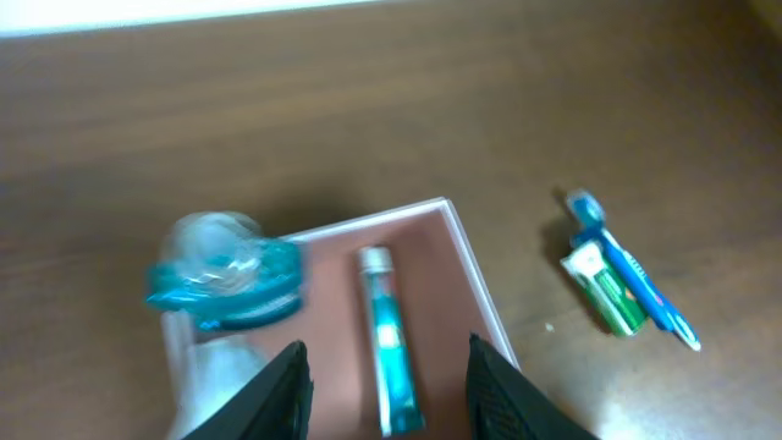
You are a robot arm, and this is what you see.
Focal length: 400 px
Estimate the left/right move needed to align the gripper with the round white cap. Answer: Left by 14 mm
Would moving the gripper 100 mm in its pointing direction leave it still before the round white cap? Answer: Yes
